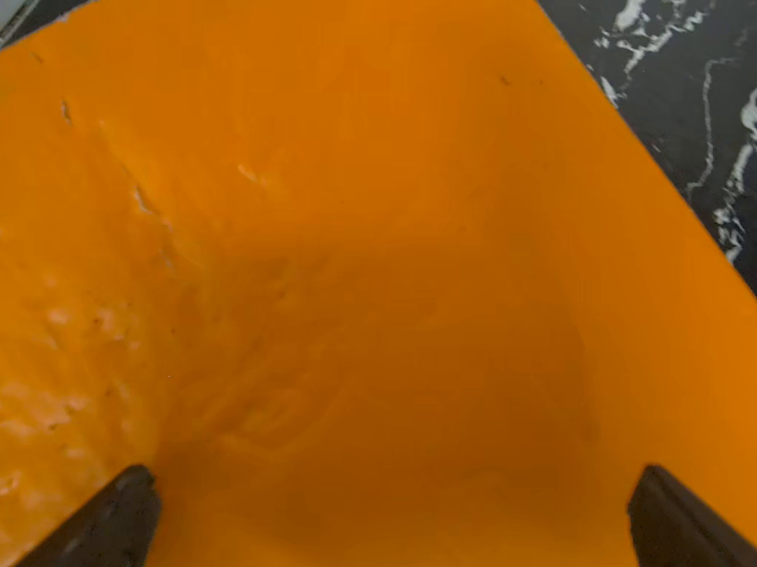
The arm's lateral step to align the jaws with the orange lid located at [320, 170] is two centimetres to the left.
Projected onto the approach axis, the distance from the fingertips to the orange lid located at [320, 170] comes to four centimetres.
